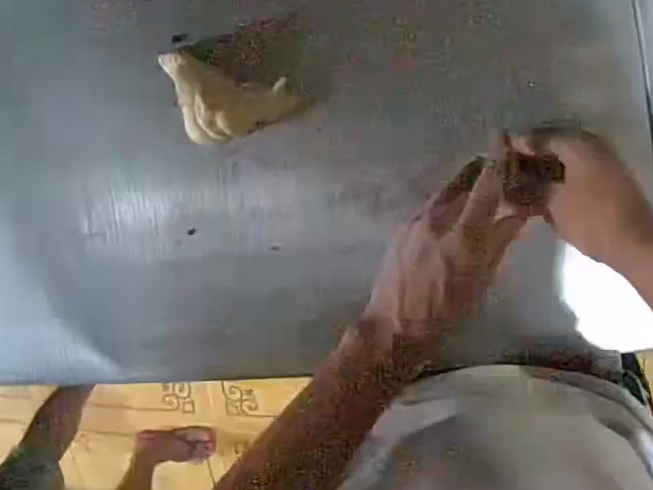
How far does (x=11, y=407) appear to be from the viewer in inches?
59.33

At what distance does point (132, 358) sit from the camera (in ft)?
2.019

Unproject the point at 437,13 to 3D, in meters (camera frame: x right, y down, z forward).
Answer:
(0.084, -0.187, 0.456)

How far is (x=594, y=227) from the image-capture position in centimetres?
37.7

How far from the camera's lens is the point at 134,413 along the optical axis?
1649 millimetres

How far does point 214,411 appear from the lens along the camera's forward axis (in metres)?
1.514

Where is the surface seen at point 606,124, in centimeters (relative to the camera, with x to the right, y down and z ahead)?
(22.7, -10.3, 45.6)

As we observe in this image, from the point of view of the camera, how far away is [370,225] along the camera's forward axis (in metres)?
0.515

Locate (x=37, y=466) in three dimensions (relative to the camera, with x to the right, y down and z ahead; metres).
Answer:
(-0.596, 0.428, 1.066)

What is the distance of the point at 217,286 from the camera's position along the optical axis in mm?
564

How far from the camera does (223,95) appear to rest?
48.0 centimetres

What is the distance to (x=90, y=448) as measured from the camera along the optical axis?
65.39 inches
